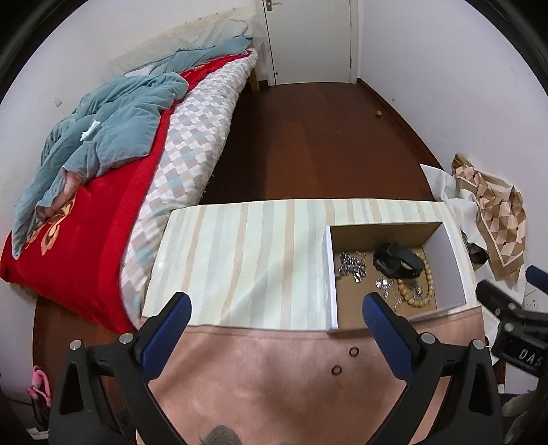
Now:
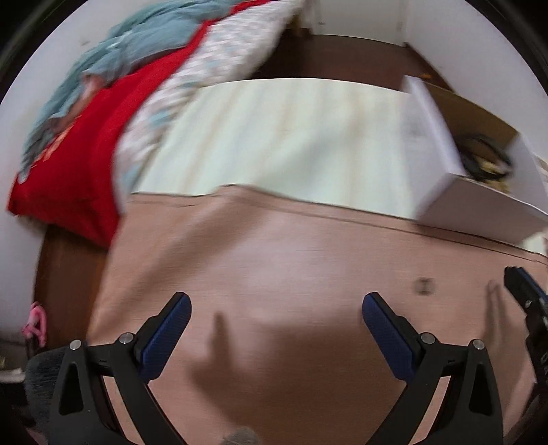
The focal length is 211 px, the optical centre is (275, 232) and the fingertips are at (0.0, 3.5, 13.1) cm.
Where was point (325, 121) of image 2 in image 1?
[268, 264]
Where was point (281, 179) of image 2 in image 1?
[240, 316]
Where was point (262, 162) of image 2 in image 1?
[226, 305]
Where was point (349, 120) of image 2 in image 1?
[284, 262]
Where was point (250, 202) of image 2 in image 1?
[222, 334]
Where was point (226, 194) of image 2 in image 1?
[206, 331]
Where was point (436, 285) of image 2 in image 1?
[344, 366]
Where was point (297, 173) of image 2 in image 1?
[250, 310]
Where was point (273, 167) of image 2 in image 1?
[234, 309]
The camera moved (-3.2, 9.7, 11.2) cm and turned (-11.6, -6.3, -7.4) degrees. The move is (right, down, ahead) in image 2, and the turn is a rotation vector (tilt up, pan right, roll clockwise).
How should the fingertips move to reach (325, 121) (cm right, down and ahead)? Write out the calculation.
Match in image 1: (268, 264)
Lens distortion: too large to triangulate
Depth ≈ 19.3 cm
Right of the camera ≈ 5.2 cm
Down from the camera ≈ -11.6 cm
From the fingertips = (right, down, depth) − fingertips = (5.2, -11.6, 19.3) − (0.0, 3.5, 13.1) = (5.2, -15.1, 6.2) cm
Would closing now pinch that exact spot? no
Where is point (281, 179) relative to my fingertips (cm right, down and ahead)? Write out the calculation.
Match in image 1: (240, 316)
Lens distortion: too large to triangulate
Depth ≈ 17.0 cm
Right of the camera = (x − centre x) × depth ÷ focal length = (281 − 275) × 17.0 ÷ 211 = 0.5 cm
Down from the camera = (y − centre y) × depth ÷ focal length = (179 − 232) × 17.0 ÷ 211 = -4.3 cm
From the fingertips = (right, down, depth) − fingertips = (0.5, -4.3, 17.0) − (0.0, 3.5, 13.1) = (0.5, -7.8, 3.9) cm
Would closing now pinch that exact spot? no
